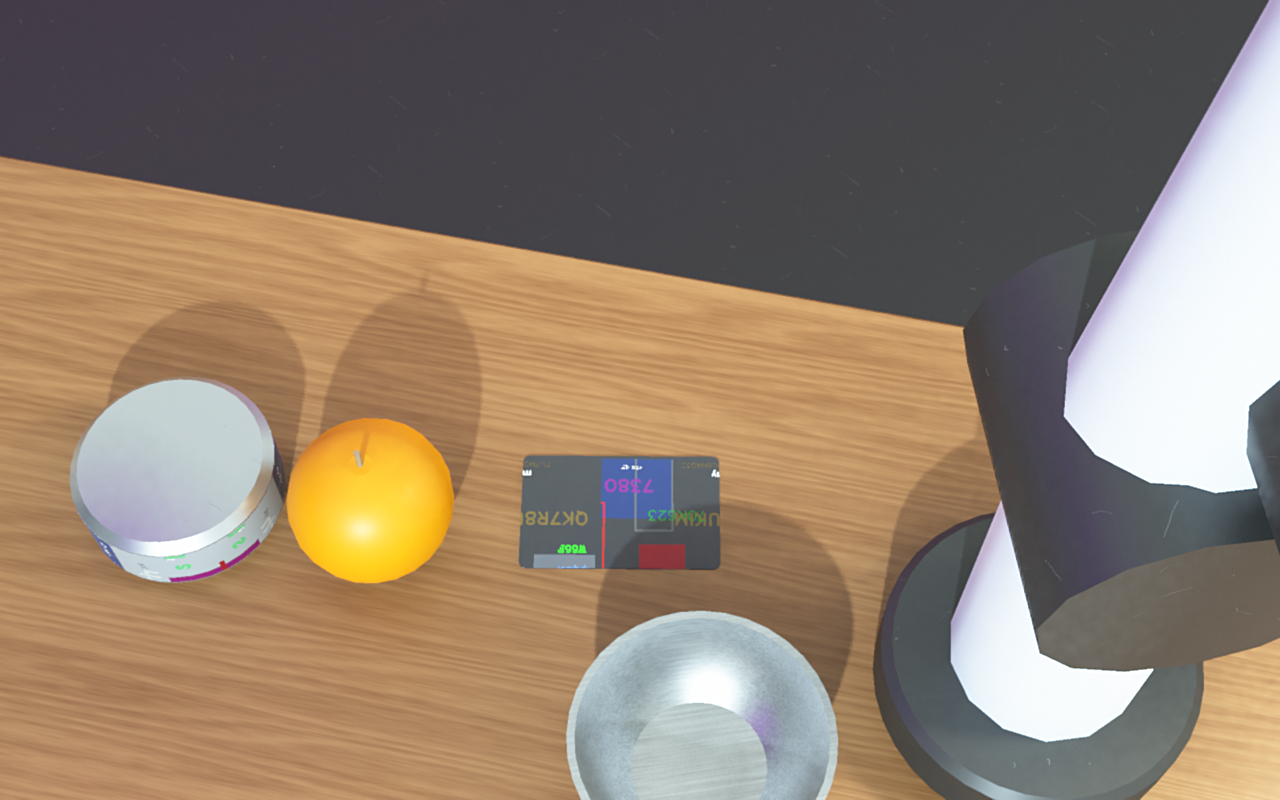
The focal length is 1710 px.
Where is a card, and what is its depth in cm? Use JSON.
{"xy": [620, 513], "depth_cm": 73.8}
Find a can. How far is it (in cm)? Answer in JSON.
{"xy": [178, 479], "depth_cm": 70.8}
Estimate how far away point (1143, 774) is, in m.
0.646
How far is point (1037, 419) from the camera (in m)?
0.508
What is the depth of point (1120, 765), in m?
0.648
